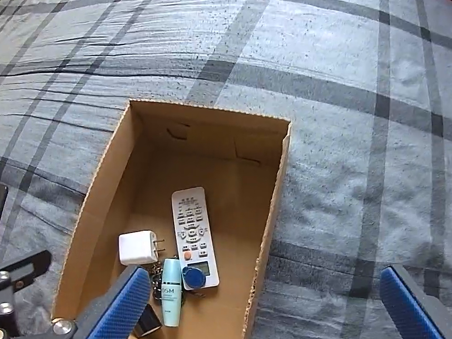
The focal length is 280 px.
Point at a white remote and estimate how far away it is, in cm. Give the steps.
Position in the image: (193, 230)
Opposite edges: (176, 241), (211, 235)
Size in the image = √((211 - 176)² + (241 - 235)²) = 36 px
Real size ≈ 4.6 cm
Depth = focal length × real size / size in the image = 280 × 4.6 / 36 = 35.8 cm
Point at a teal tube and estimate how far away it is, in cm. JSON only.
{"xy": [172, 298], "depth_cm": 30.8}
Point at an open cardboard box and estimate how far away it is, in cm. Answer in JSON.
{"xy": [275, 198], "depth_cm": 27.1}
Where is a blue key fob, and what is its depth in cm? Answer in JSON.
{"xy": [193, 277], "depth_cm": 32.7}
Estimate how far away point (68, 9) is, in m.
0.603
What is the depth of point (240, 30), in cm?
52.3
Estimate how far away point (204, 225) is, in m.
0.351
